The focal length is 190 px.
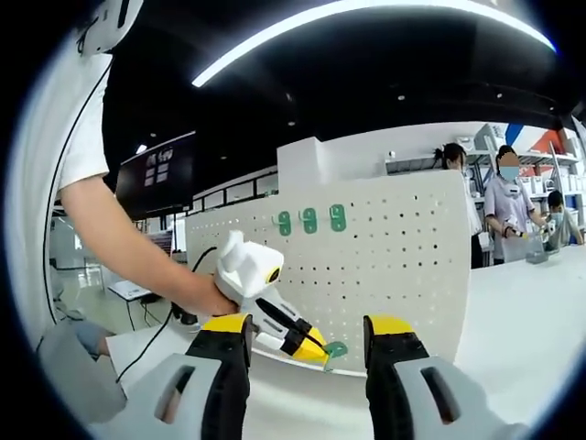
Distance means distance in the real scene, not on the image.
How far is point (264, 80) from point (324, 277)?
7.962 feet

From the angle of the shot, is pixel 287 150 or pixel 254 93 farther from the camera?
pixel 287 150

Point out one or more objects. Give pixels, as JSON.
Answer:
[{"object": "desk", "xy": [513, 312]}]

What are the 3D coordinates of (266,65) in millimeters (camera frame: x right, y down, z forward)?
(-416, -1796, 1605)

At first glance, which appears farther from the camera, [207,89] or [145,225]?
[145,225]

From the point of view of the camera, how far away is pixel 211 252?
473 mm

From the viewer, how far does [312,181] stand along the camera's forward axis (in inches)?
112.91

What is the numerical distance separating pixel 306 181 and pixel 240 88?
168.8 centimetres

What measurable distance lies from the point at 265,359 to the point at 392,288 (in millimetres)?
333

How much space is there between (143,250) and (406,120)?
3235 mm

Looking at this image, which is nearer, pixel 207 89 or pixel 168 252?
pixel 168 252

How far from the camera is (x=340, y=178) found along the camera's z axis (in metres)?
2.91

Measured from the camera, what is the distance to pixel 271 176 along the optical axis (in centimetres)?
399.7

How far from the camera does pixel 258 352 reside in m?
0.40

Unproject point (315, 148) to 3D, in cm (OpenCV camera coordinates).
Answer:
(18.1, -120.5, 286.5)

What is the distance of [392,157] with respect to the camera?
202.8 cm

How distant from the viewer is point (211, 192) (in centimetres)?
485.2

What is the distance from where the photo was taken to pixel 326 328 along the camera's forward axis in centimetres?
32.5
